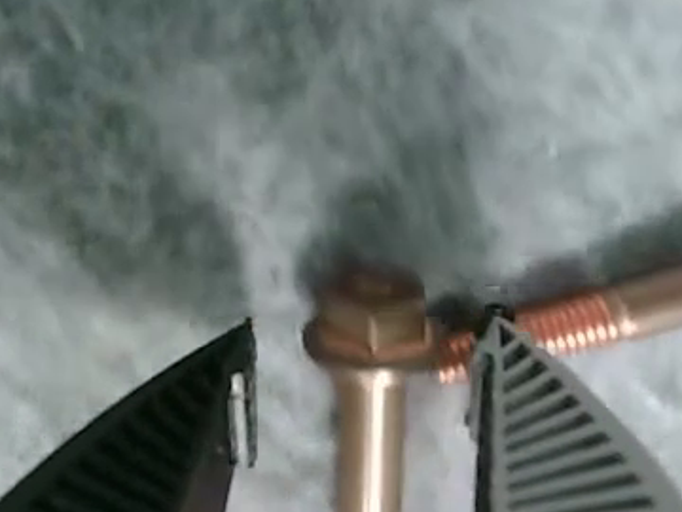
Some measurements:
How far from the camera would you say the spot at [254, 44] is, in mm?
111 millimetres
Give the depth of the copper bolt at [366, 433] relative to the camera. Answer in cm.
12.2 centimetres
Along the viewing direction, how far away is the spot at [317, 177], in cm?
11.8 centimetres
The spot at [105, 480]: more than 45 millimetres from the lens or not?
Yes
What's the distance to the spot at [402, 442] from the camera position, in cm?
12.7 centimetres
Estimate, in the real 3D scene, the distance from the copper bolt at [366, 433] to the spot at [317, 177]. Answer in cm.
3.7 centimetres
